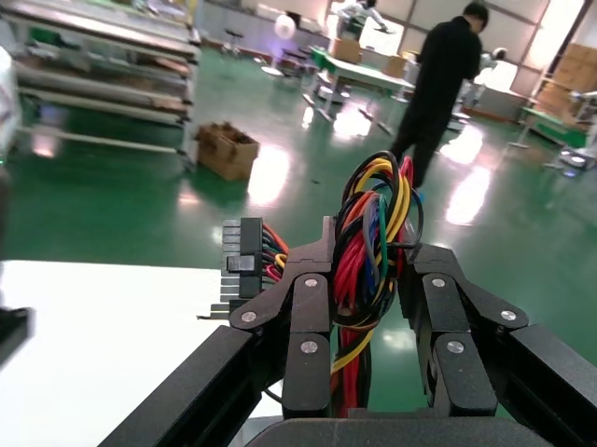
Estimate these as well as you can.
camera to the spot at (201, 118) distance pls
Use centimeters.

385.4 cm

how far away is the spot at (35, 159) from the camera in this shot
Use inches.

102.7 in

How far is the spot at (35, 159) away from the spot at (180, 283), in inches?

84.1 in

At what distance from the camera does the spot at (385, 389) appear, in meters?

1.764 m

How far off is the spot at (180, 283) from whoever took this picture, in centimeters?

99.2 cm

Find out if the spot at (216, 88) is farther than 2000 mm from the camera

yes

